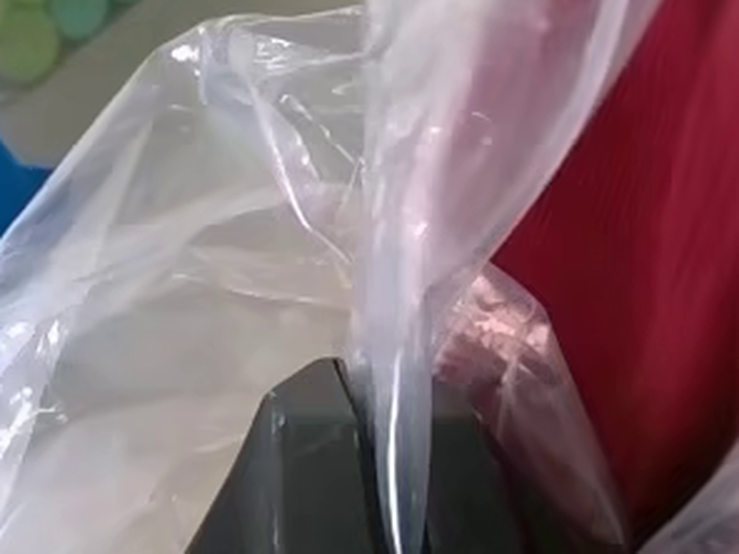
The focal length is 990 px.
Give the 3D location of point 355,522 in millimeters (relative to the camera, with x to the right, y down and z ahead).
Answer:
(-1, 16, 65)

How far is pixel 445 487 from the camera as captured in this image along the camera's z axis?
0.230 ft

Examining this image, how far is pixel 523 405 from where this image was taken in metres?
0.084

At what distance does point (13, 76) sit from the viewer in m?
0.413

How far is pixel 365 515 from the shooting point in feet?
0.217

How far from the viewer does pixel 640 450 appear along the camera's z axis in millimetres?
87

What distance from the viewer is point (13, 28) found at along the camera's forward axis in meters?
0.406

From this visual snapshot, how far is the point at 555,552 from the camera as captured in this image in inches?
2.66

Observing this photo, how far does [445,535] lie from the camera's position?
0.066 metres

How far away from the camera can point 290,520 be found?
0.211 ft
